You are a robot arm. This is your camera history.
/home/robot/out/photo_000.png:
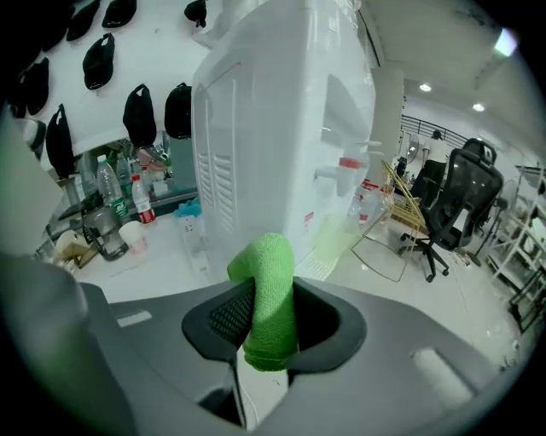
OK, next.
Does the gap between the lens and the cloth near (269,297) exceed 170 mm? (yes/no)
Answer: No
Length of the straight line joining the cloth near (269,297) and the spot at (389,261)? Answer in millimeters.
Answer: 1276 mm
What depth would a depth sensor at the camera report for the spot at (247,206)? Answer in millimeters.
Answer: 144 mm
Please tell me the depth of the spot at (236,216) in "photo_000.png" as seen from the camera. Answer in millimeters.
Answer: 162 mm
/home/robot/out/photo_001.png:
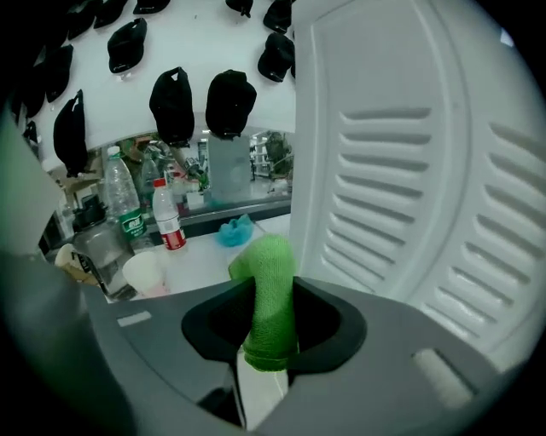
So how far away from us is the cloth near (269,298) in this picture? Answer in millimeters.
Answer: 85 mm
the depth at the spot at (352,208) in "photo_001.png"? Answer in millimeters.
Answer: 75 mm
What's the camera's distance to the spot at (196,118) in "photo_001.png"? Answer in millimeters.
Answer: 335 mm
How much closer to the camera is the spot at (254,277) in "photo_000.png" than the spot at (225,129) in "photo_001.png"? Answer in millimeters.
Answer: 275 mm
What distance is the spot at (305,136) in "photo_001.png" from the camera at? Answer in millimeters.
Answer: 92 mm
